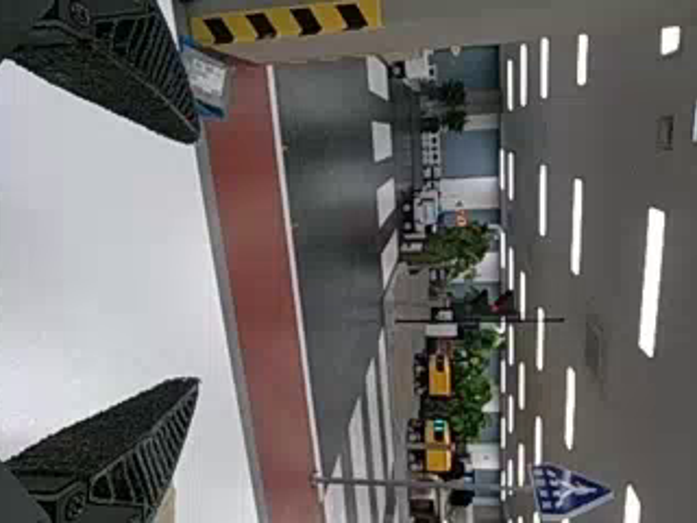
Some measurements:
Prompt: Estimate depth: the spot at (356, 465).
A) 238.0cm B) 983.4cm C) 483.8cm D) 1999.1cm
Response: C

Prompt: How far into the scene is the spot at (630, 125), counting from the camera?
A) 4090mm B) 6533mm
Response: A

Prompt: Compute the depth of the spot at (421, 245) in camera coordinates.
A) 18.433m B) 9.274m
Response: B

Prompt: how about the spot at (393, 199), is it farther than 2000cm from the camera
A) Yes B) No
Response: B

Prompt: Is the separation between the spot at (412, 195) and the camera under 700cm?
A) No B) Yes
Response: A

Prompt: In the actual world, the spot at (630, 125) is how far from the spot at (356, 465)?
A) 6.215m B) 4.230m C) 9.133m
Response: B

